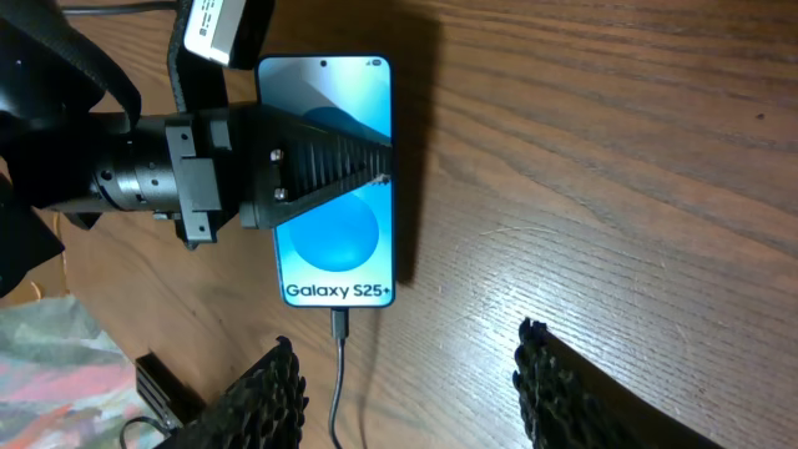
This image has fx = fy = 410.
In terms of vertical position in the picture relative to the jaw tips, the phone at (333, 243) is further up.
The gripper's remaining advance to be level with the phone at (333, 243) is 0.150 m.
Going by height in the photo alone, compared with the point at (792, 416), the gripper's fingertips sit higher.
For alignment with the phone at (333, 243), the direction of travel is left.
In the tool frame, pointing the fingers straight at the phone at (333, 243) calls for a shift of 0.039 m left and 0.045 m down.
